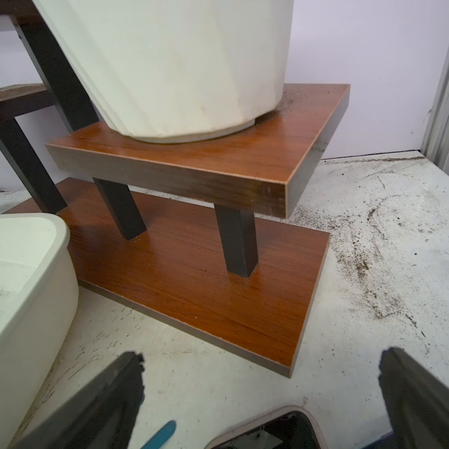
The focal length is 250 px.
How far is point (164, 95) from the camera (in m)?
0.108
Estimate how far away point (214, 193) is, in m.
0.110
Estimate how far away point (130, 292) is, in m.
0.253
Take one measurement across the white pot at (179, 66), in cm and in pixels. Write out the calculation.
Real size ≈ 9.8 cm
Edges: (75, 71), (284, 71)
Size in pixels = 284 - 75 = 209 px
